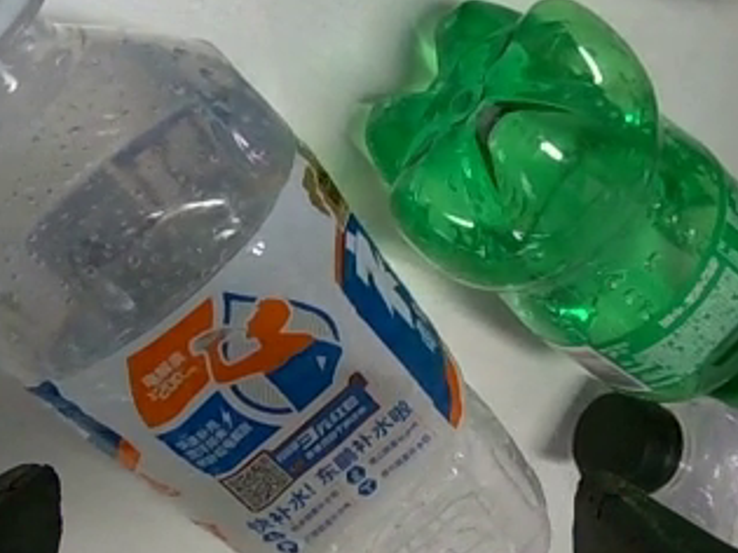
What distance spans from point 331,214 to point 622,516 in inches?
2.93

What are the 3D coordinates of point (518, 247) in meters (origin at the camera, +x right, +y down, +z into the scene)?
(0.032, -0.006, 0.197)

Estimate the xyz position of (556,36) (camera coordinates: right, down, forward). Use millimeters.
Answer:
(37, -47, 190)

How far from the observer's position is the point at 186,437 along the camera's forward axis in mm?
160

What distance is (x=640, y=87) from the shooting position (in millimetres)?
195

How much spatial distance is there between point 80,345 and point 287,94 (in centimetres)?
8.9

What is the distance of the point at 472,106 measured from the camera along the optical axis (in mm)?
195

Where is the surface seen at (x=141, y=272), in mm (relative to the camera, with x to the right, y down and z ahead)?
(-36, 0, 144)

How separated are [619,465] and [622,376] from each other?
6.5 cm

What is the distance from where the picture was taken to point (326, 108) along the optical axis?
0.220 meters

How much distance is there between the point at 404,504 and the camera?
0.628 ft

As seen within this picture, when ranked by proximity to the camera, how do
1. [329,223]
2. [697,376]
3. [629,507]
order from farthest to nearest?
[697,376], [329,223], [629,507]

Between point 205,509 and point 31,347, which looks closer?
point 31,347

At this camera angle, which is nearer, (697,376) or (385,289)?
(385,289)

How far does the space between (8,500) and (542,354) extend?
0.643 ft

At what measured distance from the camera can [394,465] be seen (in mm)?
185

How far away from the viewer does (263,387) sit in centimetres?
16.3

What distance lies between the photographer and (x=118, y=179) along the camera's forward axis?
0.462ft

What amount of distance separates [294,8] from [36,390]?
0.101 meters

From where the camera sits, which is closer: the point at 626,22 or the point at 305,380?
the point at 305,380

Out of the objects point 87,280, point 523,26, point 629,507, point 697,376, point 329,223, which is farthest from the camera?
point 697,376

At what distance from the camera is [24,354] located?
0.150 meters
